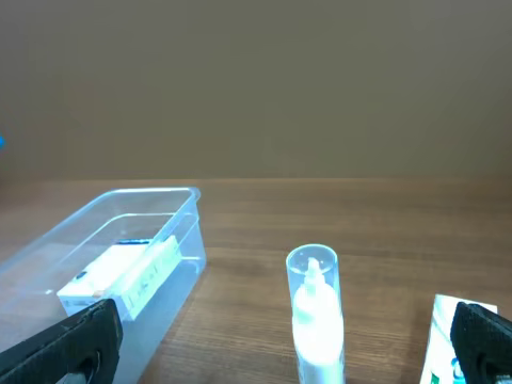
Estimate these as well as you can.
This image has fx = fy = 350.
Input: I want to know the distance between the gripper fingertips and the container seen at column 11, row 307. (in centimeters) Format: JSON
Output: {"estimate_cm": 33.5}
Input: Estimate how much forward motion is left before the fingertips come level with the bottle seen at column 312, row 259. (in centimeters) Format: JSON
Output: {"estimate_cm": 9.0}
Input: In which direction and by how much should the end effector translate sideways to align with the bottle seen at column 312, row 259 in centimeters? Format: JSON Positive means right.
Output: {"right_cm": 0.9}
